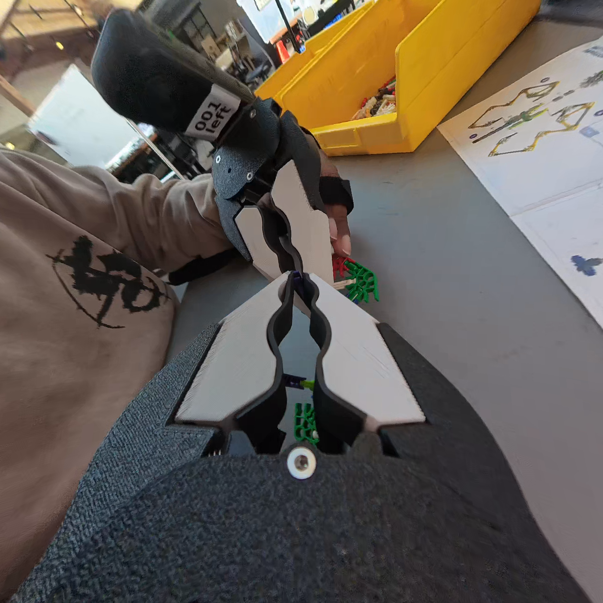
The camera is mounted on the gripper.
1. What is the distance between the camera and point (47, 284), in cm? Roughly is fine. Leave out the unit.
28
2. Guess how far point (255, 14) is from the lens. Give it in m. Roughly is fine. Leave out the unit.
2.05
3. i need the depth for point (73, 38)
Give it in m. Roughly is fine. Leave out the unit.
4.78
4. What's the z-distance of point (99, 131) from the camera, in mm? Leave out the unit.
2464
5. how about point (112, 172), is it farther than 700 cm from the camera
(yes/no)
no
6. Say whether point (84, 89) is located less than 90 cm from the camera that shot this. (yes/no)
no
